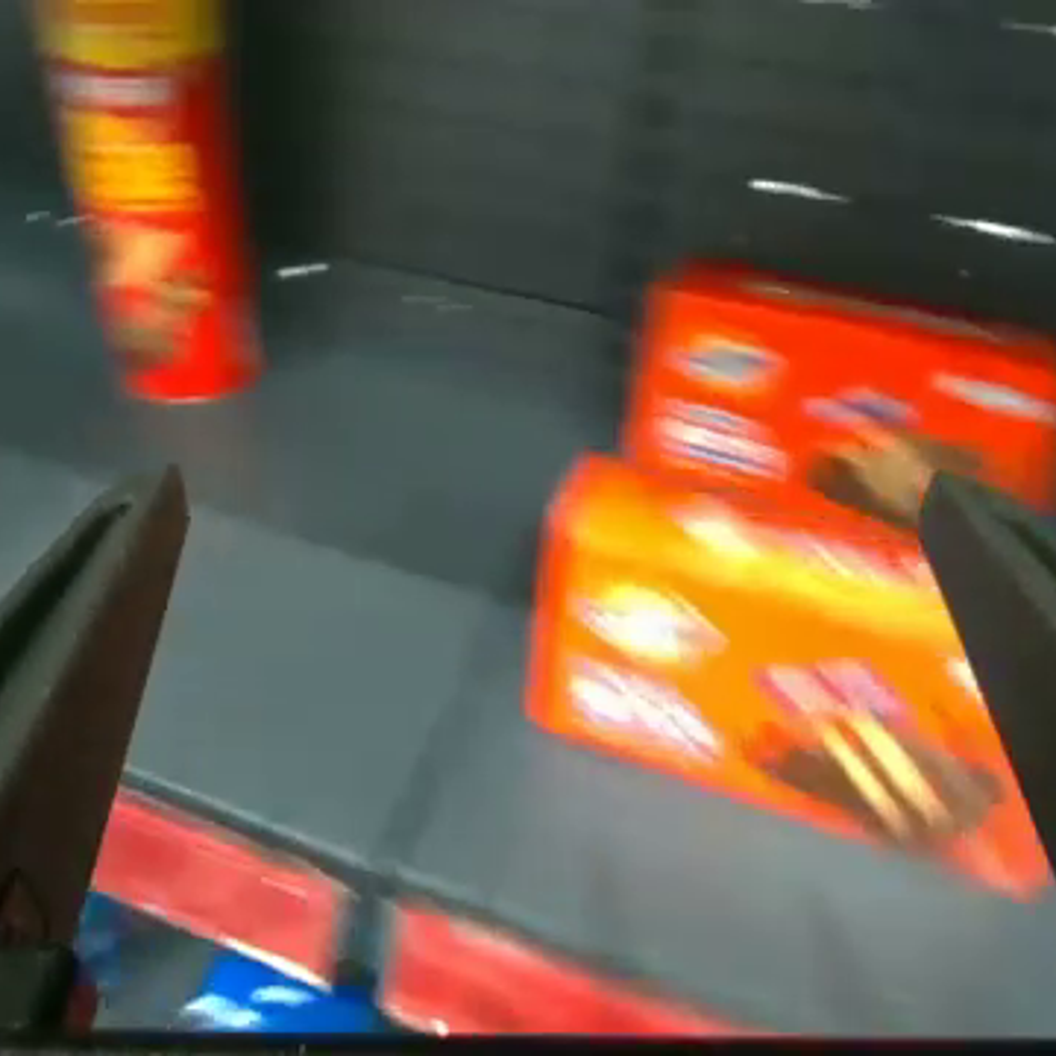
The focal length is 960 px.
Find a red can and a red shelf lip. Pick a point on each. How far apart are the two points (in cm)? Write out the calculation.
Red can: at (133, 48), depth ≈ 38.5 cm
Red shelf lip: at (239, 893), depth ≈ 33.1 cm
Offset across the image ≈ 32.5 cm
Depth offset = 38.5 - 33.1 = 5.4 cm
Straight-line distance = sqrt(offset across the image^2 + depth offset^2) = sqrt(32.5^2 + 5.4^2) = 32.9 cm
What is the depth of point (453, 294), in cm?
51.3
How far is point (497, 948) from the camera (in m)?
0.308
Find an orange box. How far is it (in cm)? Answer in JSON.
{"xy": [819, 394], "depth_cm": 43.9}
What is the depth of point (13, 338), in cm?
53.9
